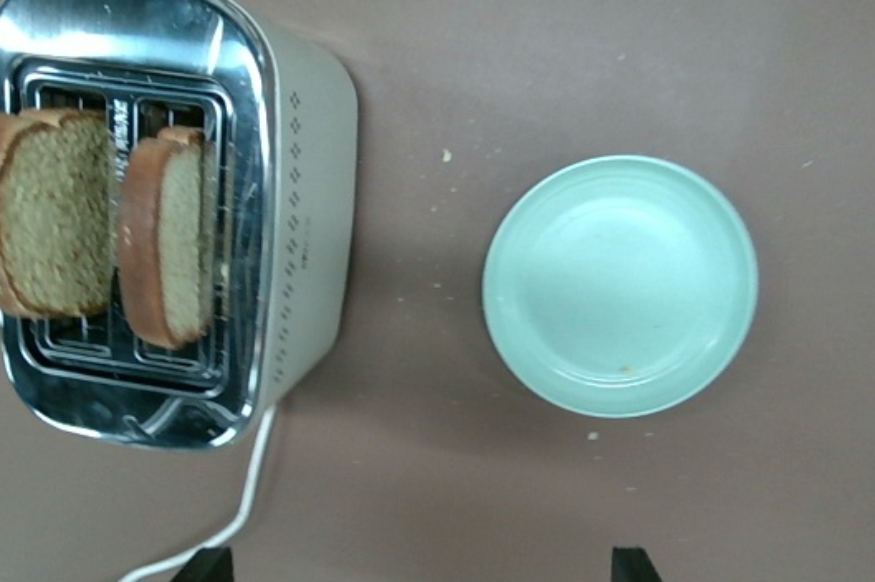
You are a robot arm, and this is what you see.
If the toaster had to be moved to sit on the centre marker, should it go right or left?
[A] right
[B] left
A
Gripper's trailing side when heading for the toaster, camera view: right or left?
[A] left
[B] right
B
